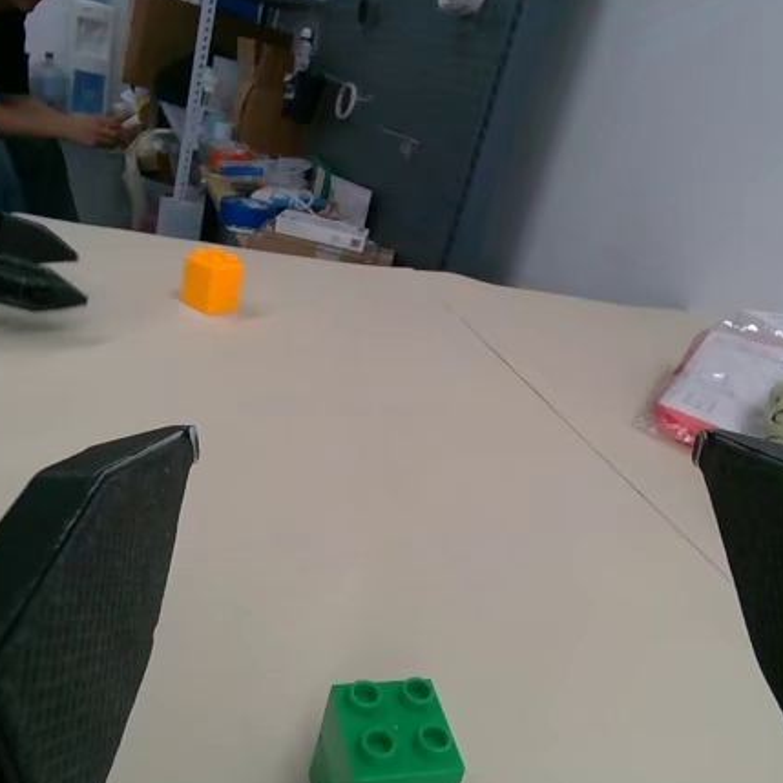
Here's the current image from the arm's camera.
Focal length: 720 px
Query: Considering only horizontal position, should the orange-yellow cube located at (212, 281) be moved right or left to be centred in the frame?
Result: Right
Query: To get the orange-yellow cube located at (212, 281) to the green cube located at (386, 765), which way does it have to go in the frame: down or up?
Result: Down
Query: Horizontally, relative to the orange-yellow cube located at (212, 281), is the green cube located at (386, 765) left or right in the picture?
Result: Right
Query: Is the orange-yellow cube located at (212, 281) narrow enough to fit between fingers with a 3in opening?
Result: Yes
